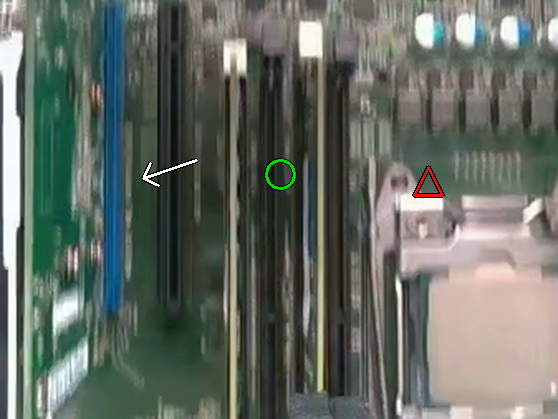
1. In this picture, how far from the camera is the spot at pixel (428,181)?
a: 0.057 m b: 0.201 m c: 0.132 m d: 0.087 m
b
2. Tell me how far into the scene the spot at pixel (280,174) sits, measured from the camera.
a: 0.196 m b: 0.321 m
a
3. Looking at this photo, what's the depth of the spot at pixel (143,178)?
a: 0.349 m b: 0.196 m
b
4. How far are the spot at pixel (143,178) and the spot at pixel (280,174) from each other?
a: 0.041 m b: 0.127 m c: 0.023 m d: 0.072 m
a
